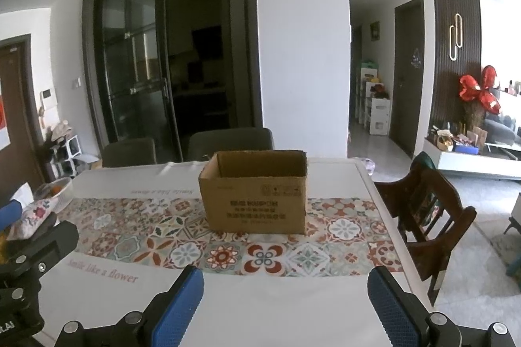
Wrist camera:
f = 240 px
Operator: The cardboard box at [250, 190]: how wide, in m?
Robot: 0.221 m
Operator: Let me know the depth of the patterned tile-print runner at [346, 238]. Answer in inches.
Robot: 21.0 in
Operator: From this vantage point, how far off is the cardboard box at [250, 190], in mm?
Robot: 491 mm
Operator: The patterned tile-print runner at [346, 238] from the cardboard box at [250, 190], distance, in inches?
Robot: 9.4 in
